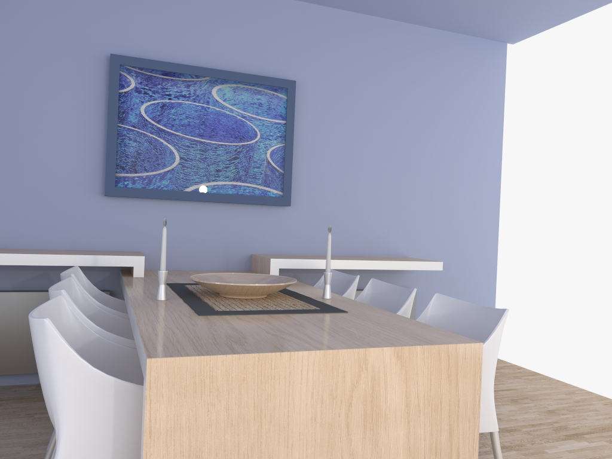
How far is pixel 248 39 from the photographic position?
3.74m

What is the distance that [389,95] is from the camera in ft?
13.6

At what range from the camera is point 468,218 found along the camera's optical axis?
14.6 ft

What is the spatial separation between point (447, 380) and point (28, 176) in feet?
9.27

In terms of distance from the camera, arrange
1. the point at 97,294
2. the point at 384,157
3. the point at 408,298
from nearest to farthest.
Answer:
the point at 408,298
the point at 97,294
the point at 384,157

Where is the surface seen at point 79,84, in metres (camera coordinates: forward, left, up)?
(3.36, 1.44, 0.92)

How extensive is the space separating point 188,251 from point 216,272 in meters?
0.25

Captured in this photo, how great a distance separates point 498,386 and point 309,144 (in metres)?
2.18

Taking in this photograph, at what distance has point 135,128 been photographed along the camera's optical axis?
3.42m

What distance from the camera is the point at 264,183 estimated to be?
3.74 metres

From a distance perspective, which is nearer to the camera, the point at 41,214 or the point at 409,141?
the point at 41,214

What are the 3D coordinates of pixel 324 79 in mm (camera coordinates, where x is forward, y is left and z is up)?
(3955, -136, 1122)

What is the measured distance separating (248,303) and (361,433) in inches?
34.6

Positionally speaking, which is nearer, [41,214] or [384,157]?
[41,214]

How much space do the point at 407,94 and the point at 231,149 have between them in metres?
1.53

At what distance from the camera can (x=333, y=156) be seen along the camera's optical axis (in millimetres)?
3996

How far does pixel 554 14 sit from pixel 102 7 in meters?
3.18

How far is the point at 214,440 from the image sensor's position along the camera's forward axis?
1350mm

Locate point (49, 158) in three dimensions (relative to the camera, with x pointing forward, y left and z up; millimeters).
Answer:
(3312, 1600, 446)

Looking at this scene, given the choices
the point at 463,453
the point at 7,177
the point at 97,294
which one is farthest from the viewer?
the point at 7,177

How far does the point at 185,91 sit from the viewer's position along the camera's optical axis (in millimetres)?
3529

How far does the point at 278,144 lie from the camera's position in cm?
377

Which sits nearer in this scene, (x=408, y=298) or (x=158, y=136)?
(x=408, y=298)
